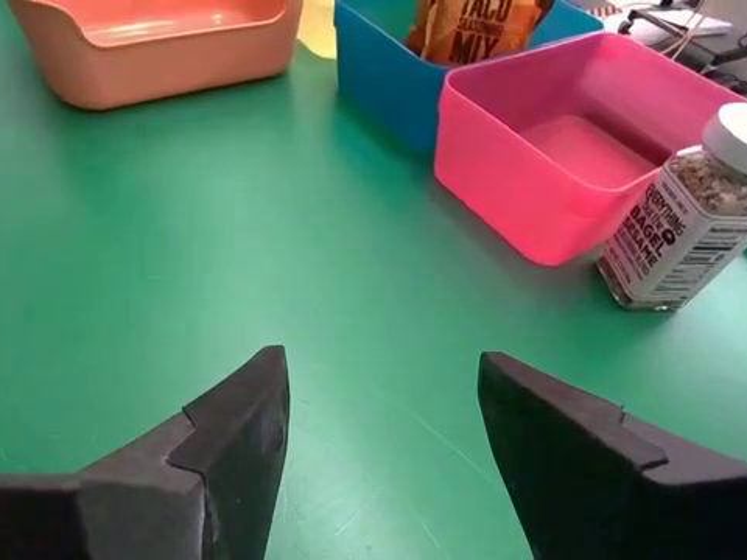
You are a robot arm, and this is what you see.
**In relation to the brown-orange packet at (473, 25), is the white-lidded jar at (708, 203) right or left in the image?**
right

**To place the white-lidded jar at (708, 203) at the blue tray at (385, 63), would a person move it down or up in the picture?**
up

**To be at the brown-orange packet at (473, 25), must the white-lidded jar at (708, 203) go farther from the camera or closer to it?**
farther

